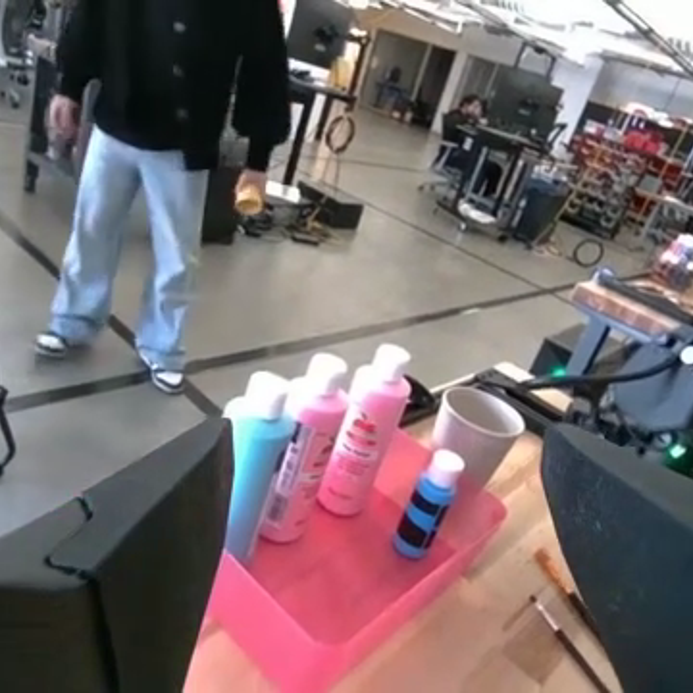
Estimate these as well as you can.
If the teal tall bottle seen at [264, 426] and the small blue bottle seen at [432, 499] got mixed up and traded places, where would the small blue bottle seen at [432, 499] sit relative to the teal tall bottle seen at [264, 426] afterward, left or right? left
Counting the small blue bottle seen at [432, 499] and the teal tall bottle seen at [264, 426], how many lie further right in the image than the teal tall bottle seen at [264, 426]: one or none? one
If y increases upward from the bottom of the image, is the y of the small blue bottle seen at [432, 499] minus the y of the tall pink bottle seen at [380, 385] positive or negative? negative
